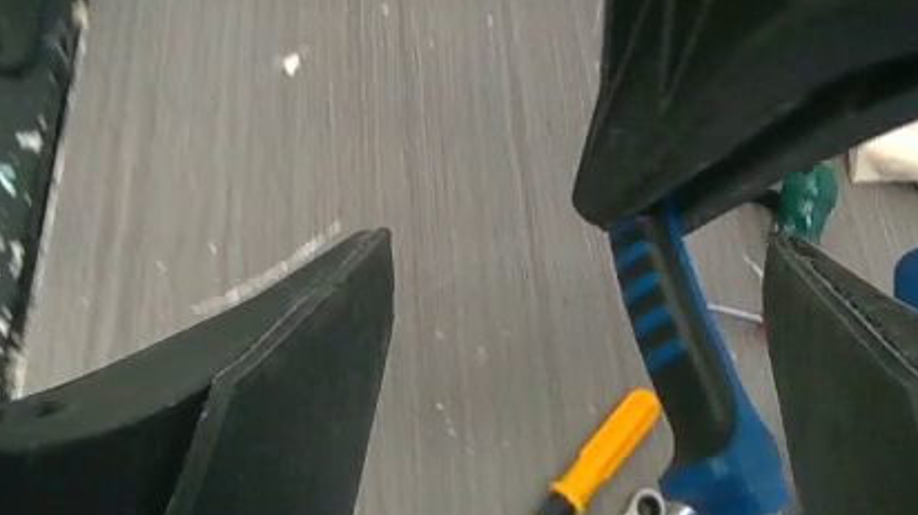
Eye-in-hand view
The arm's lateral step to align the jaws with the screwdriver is 24 mm to the right.
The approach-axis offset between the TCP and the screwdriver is 90 mm.
